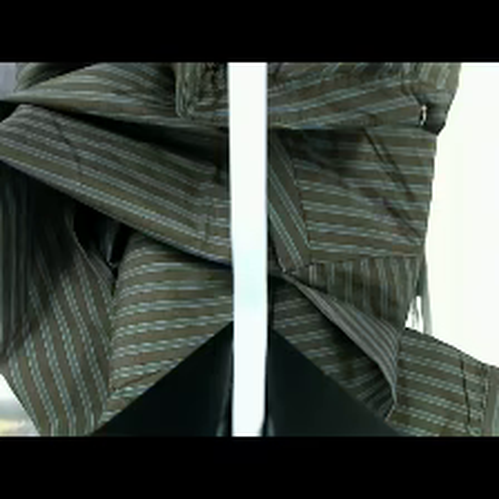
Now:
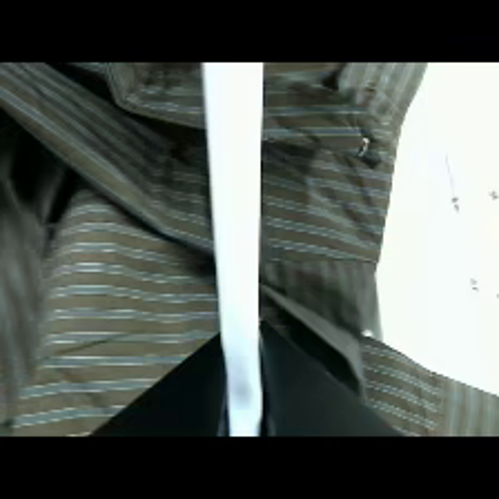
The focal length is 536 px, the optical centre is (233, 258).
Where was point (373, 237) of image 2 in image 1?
[415, 232]
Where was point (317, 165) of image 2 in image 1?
[358, 166]
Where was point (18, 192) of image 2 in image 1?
[85, 239]
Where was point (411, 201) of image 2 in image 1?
[461, 184]
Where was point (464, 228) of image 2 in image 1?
out of view
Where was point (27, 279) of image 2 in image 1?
[101, 313]
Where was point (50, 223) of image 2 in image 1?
[114, 263]
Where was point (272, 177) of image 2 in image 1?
[312, 182]
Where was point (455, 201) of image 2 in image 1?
out of view
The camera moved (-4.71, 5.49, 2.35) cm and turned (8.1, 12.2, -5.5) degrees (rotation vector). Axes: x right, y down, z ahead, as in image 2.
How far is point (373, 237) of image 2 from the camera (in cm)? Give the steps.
Match in image 1: (415, 232)
Lens distortion: small
With the camera's turn undone = (415, 232) rotated by (-8.1, -12.2, 5.5) degrees = (293, 319)
Disparity in y = 319 − 237 = 82 px
Pixels from centre = 319 − 258 = 61 px
Depth = (focal length × move down − pixels from centre × move ahead) ÷ disparity = (536 × 5.49 − 61 × 2.35) ÷ 82 = (2942.64 − 143.35) ÷ 82 = 2799.29 ÷ 82 = 34.1 cm
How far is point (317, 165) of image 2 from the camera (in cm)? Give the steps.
Match in image 1: (358, 166)
Lens distortion: small
With the camera's turn undone = (358, 166) rotated by (-8.1, -12.2, 5.5) degrees = (245, 251)
Disparity in y = 251 − 165 = 86 px
Pixels from centre = 251 − 258 = -7 px
Depth = (focal length × move down − pixels from centre × move ahead) ÷ disparity = (536 × 5.49 − (-7) × 2.35) ÷ 86 = (2942.64 − (-16.45)) ÷ 86 = 2959.09 ÷ 86 = 34.4 cm
